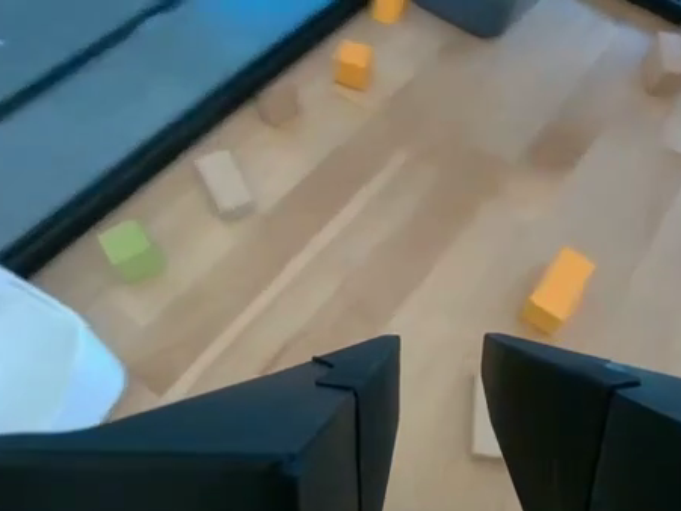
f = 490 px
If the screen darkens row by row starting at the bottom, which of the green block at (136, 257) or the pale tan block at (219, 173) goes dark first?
The green block.

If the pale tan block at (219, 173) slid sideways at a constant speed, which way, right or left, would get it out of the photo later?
Right.

